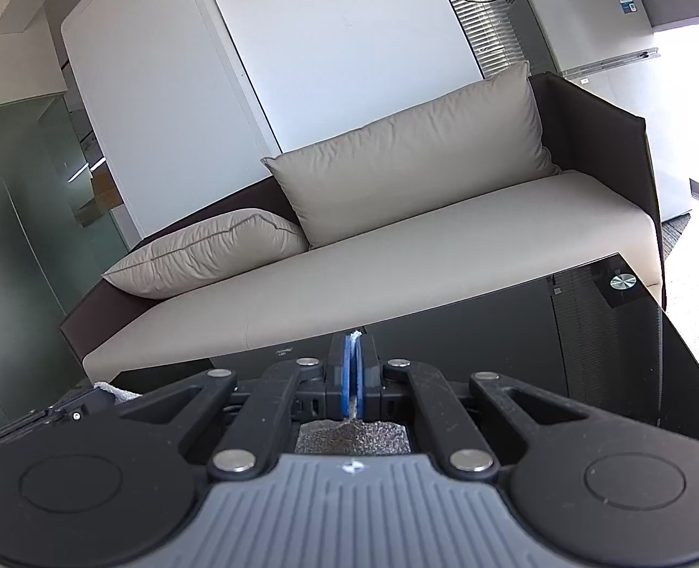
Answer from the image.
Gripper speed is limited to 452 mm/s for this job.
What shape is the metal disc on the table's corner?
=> The metal disc is round.
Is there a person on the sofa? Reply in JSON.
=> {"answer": "no"}
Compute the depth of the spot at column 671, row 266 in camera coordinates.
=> approximately 106.8 centimeters
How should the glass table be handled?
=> Gently, without knocking or scratching it.
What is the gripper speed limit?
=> The gripper speed limit is 452 mm/s.
